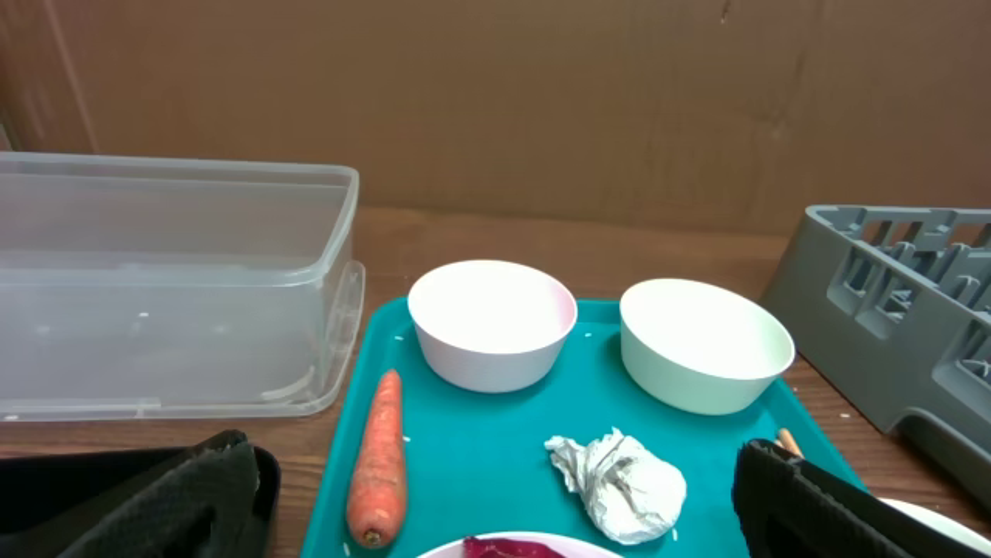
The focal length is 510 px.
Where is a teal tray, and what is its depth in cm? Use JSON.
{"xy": [486, 487], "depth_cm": 27.9}
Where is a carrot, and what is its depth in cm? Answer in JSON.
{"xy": [377, 498], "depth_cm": 23.5}
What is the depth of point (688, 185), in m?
0.602
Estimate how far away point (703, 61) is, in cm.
53.3
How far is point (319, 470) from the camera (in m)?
0.282
